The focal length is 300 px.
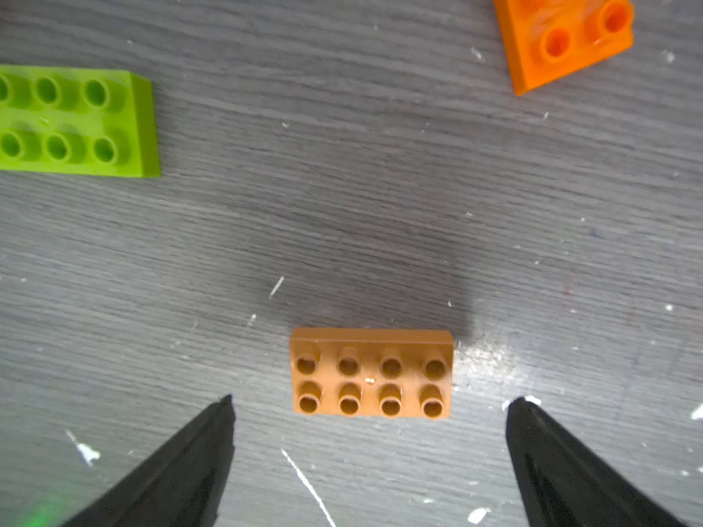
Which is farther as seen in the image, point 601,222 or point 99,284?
point 99,284

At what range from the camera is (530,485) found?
3.25 inches

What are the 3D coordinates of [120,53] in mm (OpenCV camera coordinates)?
(-79, -67, 102)

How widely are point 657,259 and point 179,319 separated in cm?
18.6

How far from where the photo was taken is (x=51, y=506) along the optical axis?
0.518ft

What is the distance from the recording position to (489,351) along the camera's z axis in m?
0.12

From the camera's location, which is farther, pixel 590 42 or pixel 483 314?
pixel 483 314

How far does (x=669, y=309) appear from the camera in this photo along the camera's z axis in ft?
0.35

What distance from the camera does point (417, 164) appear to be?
4.03 inches

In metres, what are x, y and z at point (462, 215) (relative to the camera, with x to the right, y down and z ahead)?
(0.041, -0.016, 0.105)

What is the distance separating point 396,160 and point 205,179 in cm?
7.0

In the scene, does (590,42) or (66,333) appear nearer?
(590,42)

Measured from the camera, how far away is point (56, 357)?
135 millimetres

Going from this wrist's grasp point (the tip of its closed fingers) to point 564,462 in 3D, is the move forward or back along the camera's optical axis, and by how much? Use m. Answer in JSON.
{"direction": "back", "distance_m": 0.028}

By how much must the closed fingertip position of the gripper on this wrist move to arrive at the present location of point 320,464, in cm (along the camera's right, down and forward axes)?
(-1.9, 3.8, 4.2)

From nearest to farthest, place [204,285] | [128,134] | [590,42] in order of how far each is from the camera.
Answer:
[590,42] → [128,134] → [204,285]

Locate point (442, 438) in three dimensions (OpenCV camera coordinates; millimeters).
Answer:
(40, 72, 129)

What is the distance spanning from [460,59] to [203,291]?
0.12m

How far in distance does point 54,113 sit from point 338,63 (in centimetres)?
9.5

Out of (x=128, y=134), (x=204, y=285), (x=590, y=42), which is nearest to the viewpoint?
(x=590, y=42)

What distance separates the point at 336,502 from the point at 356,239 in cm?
11.9

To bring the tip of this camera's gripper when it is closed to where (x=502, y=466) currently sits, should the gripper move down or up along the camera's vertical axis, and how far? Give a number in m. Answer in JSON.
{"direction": "down", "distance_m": 0.037}

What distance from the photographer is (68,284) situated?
12.6 cm

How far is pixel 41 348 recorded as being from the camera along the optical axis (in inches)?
5.30

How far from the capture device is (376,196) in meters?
0.11

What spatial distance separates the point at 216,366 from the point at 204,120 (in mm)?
92

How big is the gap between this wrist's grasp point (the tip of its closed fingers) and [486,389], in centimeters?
5.8
